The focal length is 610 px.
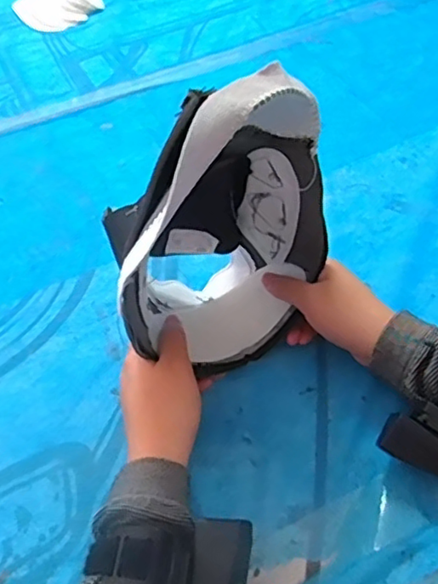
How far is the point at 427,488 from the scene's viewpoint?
1.523 ft

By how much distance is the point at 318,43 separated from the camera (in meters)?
0.895

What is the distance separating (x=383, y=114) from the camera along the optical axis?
0.759m

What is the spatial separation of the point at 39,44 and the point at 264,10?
37.9 centimetres

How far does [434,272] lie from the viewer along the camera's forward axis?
59.1 centimetres

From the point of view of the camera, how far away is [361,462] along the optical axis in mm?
478

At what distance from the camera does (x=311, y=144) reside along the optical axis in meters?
0.442

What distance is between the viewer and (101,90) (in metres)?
0.865

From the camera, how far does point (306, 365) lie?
1.725ft

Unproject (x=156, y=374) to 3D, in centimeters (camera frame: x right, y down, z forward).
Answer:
(-4.7, 6.1, 46.3)

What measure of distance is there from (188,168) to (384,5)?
2.651 feet

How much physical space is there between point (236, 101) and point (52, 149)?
504 mm

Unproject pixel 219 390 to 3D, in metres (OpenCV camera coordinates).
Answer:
(0.001, 0.083, 0.525)

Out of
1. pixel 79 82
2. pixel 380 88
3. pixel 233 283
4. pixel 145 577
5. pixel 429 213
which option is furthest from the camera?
pixel 79 82

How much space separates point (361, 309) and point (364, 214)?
0.198 m

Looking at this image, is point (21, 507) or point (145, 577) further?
point (21, 507)

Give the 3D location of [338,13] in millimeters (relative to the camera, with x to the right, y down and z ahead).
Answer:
(195, -457, 950)

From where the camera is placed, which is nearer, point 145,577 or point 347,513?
point 145,577

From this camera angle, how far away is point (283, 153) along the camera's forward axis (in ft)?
1.437

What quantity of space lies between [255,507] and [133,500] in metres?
0.108

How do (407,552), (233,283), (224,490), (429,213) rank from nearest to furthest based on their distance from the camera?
(407,552) → (224,490) → (233,283) → (429,213)

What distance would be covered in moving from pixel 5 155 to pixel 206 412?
18.53 inches

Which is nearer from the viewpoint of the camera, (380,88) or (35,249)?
(35,249)
